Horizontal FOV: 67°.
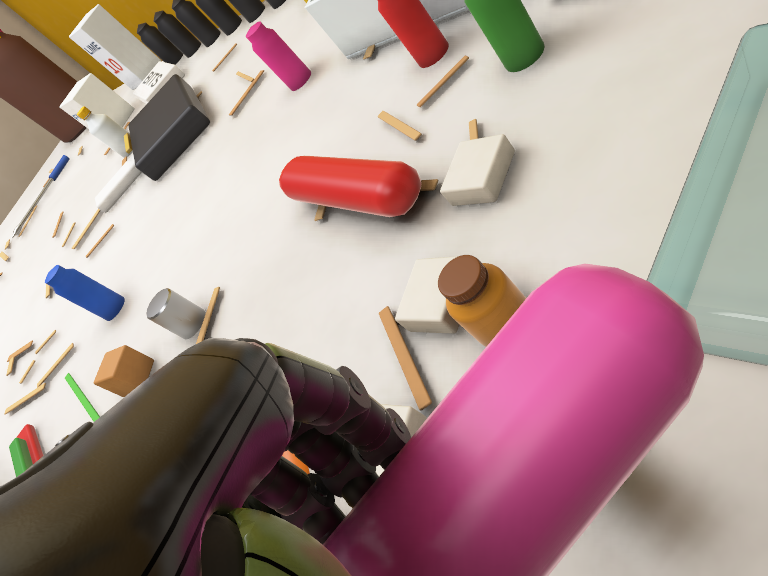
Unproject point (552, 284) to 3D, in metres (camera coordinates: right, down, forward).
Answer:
(0.050, -0.001, 0.173)

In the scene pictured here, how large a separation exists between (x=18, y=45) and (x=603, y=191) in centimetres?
182.7

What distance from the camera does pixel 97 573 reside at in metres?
0.07

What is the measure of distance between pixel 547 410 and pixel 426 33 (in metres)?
0.62

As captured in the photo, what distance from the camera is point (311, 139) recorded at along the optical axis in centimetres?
79.9

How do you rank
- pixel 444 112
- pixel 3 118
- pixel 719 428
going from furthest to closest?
pixel 3 118, pixel 444 112, pixel 719 428

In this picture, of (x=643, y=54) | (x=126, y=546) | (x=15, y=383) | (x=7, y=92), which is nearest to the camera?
(x=126, y=546)

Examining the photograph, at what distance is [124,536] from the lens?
76mm

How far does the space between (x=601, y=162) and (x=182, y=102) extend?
2.909 ft

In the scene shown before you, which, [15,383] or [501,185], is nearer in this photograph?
[501,185]

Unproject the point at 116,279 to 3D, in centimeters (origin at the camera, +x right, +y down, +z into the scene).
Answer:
(-44.8, -1.4, 97.3)

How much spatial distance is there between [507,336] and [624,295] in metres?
0.03

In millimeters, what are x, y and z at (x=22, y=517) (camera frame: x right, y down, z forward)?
(-46, 29, 74)

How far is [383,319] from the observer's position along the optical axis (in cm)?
50.8

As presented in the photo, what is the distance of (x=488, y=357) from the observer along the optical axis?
172 millimetres

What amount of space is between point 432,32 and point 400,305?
1.228 feet

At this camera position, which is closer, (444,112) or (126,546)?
(126,546)

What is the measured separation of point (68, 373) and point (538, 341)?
89.7cm

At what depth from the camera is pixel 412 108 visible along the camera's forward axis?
0.68 metres

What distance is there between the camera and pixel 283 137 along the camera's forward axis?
86.0 centimetres

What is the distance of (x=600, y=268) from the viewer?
0.17 meters

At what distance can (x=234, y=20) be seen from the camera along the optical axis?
4.362 feet
